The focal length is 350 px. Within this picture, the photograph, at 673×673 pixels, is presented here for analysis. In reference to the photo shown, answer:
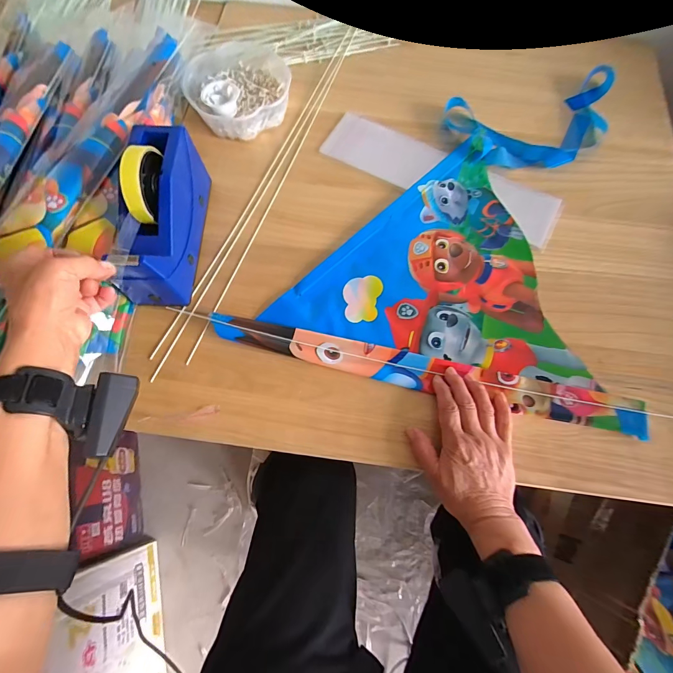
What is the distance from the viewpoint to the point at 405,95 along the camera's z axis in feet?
1.893

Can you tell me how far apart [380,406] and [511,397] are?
156mm

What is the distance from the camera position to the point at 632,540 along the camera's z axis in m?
0.479

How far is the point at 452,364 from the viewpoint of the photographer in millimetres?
424

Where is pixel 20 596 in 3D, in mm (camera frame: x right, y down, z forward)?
(-186, 153, 207)

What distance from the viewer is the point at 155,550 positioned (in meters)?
0.788

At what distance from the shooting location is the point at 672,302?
469 mm

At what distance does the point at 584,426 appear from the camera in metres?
0.398

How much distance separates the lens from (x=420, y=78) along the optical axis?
1.919 feet

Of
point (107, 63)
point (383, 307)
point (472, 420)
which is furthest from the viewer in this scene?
point (107, 63)

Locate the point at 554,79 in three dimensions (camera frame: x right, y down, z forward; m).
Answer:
(0.369, -0.434, 0.594)

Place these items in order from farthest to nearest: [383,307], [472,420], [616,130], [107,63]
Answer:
[616,130] → [107,63] → [383,307] → [472,420]

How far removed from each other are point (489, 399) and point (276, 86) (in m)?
0.564

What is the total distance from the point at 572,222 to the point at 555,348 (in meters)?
0.199

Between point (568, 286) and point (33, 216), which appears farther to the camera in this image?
point (568, 286)

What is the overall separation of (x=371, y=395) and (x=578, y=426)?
0.772 ft

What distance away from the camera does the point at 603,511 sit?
22.59 inches

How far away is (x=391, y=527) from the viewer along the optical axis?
2.669 feet

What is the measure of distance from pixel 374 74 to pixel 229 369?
0.541 m

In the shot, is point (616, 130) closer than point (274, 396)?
No

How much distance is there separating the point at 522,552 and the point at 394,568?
22.70 inches

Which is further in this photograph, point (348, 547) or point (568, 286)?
point (568, 286)

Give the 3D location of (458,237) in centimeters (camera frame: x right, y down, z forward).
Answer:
(17.0, -13.9, 49.1)
